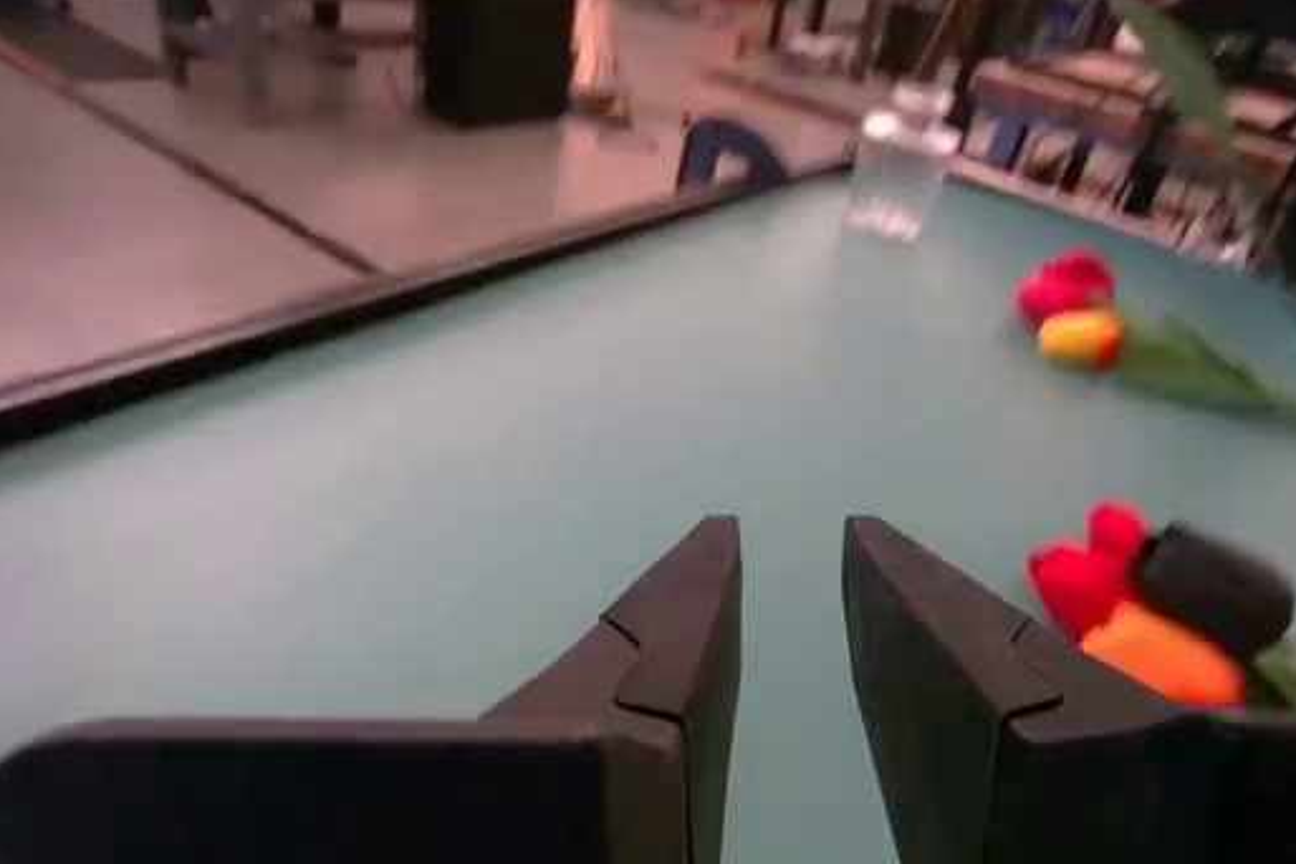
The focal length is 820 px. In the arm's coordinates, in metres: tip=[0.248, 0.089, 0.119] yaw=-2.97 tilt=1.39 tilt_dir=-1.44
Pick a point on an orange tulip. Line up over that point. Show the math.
Orange tulip: at (1082, 334)
Spot straight below the gripper: below the picture
Offset right in the picture ≈ 0.217 m
Offset up in the picture ≈ 0.350 m
Picture right, in the arm's axes = (cos(yaw), sin(yaw)) = (cos(-2.97), sin(-2.97)) = (-0.985, -0.171)
Picture up, in the arm's axes = (-sin(yaw), cos(yaw)) = (0.171, -0.985)
Move = offset right · picture right + offset up · picture up = 0.217 · (-0.985, -0.171) + 0.350 · (0.171, -0.985) = (-0.154, -0.382) m
New position = tip + move = (0.248, 0.089) + (-0.154, -0.382) = (0.094, -0.293) m
Length of the move = √((-0.154)² + (-0.382)²) = 0.412 m
Lined up to begin with (within 0.02 m)? 0.412 ≥ 0.02, so no
